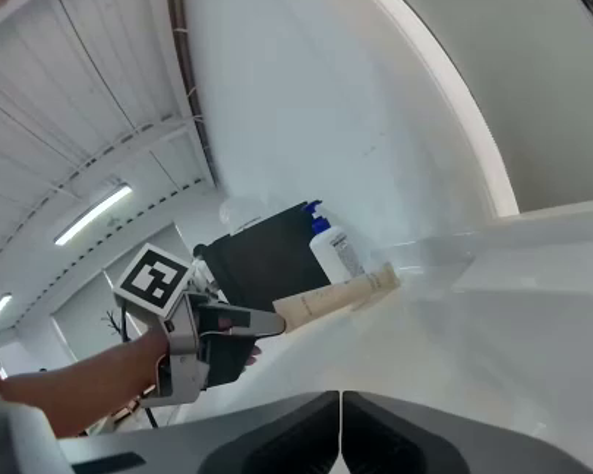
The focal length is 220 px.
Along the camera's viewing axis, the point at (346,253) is 38 cm out.
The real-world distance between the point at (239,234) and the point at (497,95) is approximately 73 cm.
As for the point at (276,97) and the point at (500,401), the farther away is the point at (276,97).
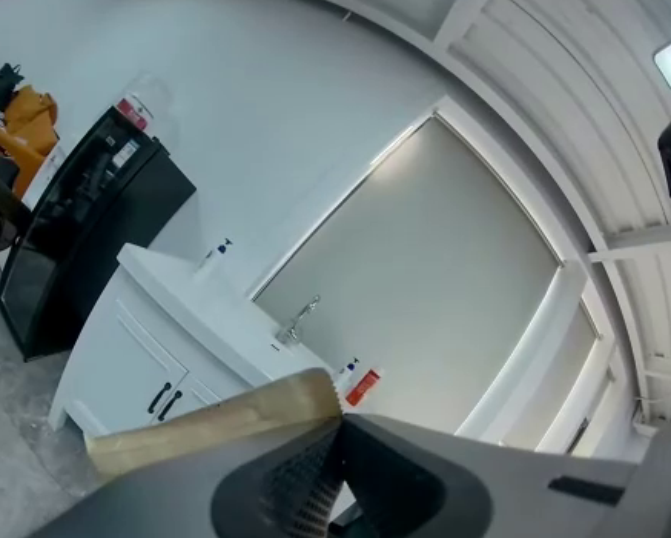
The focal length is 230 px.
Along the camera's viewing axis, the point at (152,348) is 48 cm out.
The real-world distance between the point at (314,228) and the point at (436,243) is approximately 74 cm.
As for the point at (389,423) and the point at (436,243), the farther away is the point at (436,243).
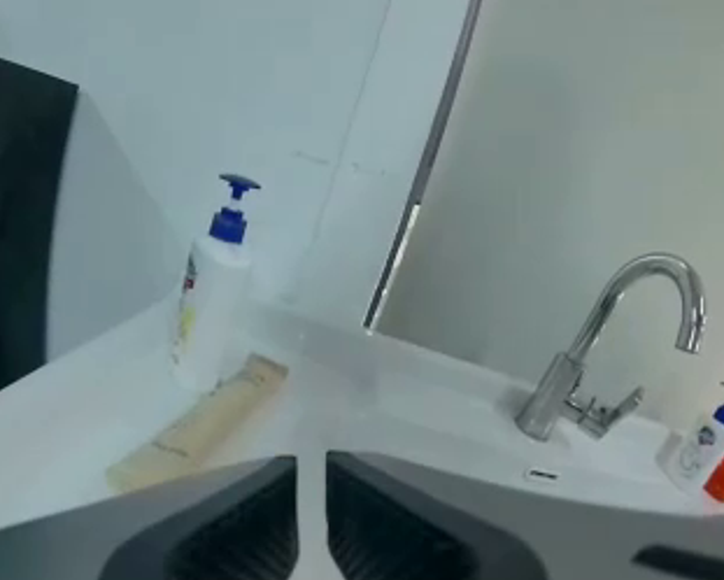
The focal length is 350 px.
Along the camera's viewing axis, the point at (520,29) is 51 cm out.
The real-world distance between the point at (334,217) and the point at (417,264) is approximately 22 cm.
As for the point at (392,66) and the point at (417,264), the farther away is the point at (417,264).
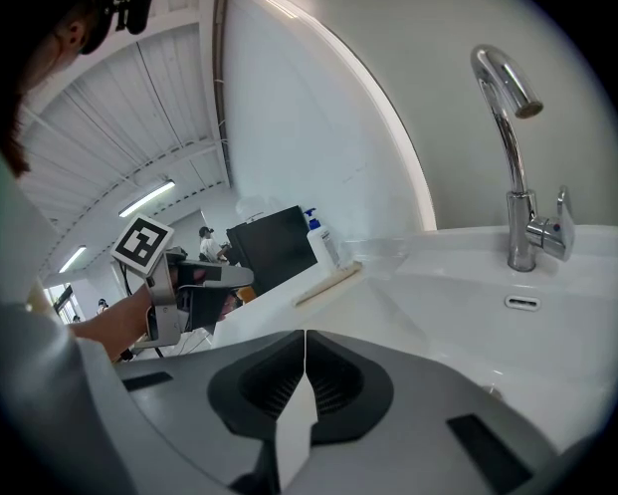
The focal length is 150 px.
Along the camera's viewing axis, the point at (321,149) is 46 cm out.
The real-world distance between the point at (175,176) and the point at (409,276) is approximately 358 cm.
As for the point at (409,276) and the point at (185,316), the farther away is the point at (409,276).
